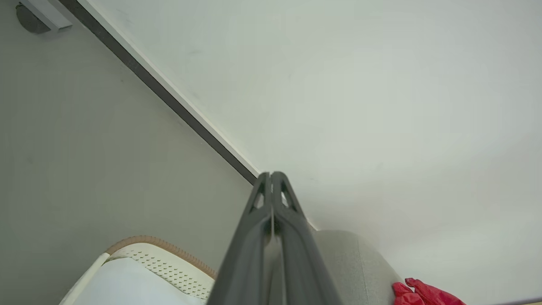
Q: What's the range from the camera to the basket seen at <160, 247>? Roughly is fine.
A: Approximately 14 in.
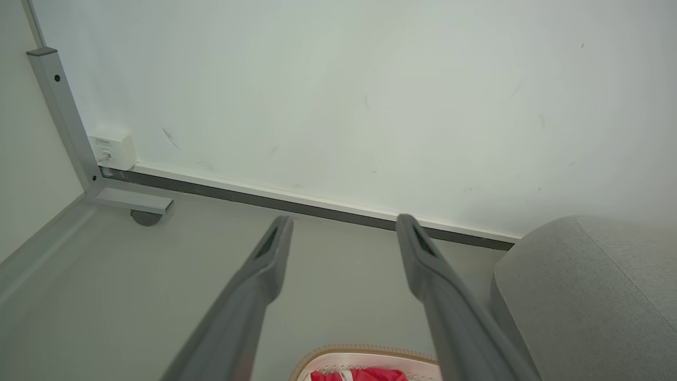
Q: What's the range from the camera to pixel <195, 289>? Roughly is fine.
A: Approximately 22 in.
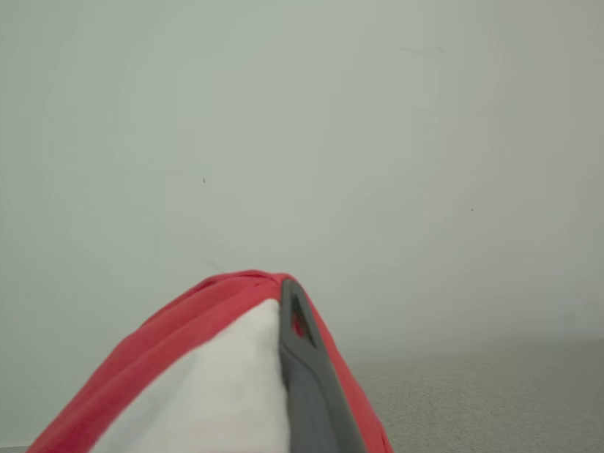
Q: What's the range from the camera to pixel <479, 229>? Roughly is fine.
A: Approximately 30 in.
